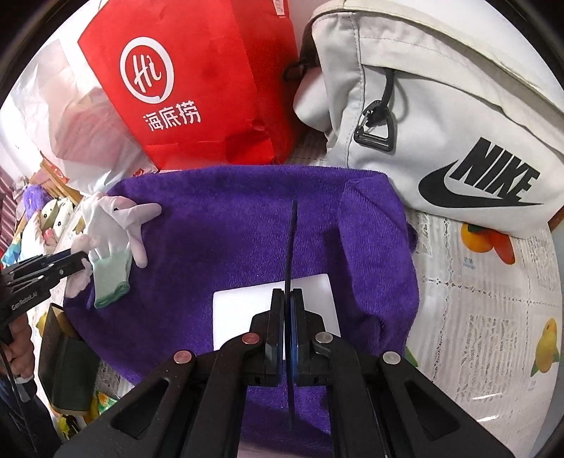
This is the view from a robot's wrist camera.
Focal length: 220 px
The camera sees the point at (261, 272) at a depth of 0.174 meters.
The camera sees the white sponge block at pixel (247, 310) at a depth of 0.128 meters.
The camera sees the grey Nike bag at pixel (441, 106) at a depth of 0.098 meters.
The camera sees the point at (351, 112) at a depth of 0.147 meters.
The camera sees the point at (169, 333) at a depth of 0.159 meters.
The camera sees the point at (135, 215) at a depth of 0.198 meters.
